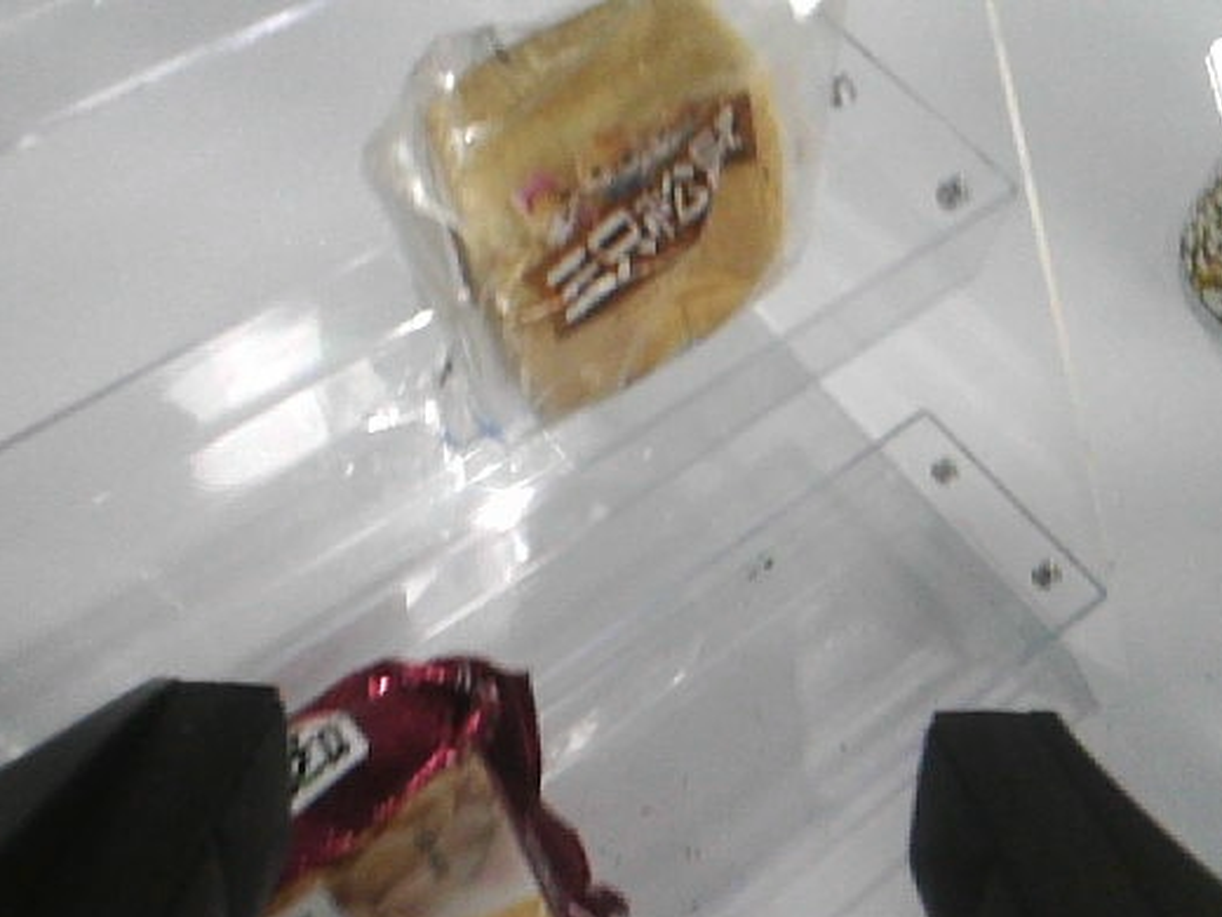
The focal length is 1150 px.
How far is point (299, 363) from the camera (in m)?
0.41
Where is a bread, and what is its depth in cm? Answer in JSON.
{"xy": [609, 165], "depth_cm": 22.9}
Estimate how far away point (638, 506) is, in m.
0.39
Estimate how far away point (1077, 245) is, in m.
0.45
